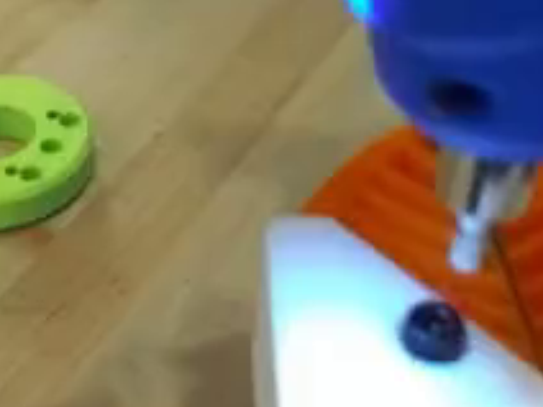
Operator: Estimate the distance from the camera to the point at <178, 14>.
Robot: 524mm.
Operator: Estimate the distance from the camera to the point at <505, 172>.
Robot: 122mm.
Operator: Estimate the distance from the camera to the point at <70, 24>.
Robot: 509mm.
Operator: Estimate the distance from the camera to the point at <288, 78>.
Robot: 488mm.
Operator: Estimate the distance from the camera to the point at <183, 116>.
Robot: 458mm.
